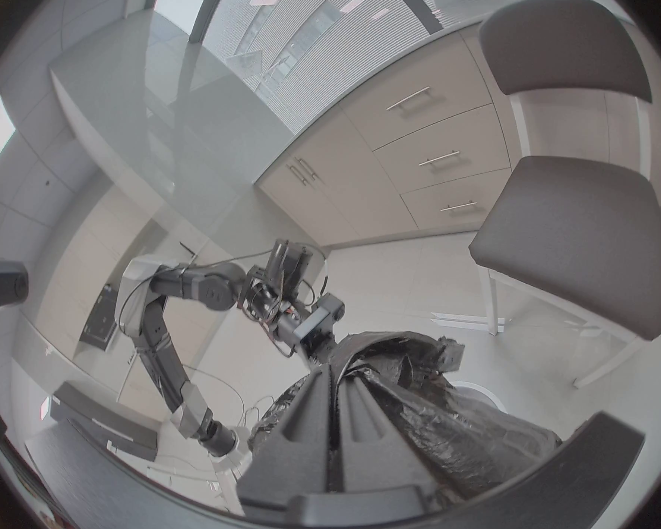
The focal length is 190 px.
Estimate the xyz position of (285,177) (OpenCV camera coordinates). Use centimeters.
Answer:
(-25.1, -48.3, 100.3)

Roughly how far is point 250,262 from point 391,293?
840 mm

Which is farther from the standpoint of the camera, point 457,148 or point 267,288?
point 457,148

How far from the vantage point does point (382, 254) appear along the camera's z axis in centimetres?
114.8

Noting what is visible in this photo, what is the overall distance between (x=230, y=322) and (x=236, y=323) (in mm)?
244

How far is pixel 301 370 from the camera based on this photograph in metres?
0.99

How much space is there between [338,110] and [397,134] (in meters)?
0.23

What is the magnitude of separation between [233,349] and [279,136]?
1.91 meters

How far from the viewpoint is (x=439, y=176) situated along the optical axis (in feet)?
2.06

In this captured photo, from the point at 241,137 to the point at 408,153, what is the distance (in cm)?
109.2

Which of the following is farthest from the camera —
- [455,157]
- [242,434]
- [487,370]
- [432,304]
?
[432,304]

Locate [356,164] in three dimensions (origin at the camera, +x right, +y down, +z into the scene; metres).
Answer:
(0.108, -0.421, 0.758)

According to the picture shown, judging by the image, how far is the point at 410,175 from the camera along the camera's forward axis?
0.68 meters

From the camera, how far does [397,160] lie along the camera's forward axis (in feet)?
2.15

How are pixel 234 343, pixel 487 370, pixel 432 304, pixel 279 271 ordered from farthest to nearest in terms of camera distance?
1. pixel 234 343
2. pixel 432 304
3. pixel 487 370
4. pixel 279 271

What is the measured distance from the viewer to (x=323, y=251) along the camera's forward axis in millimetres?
1519

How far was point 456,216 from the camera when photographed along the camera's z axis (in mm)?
730

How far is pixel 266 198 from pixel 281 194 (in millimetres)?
132

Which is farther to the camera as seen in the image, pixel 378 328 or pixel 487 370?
pixel 378 328

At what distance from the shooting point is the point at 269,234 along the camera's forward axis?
48.43 inches

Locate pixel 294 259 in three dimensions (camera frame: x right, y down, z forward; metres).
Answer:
(-0.047, -0.007, 0.253)

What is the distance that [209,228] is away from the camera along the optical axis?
982 millimetres

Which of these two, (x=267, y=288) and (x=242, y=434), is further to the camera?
(x=242, y=434)
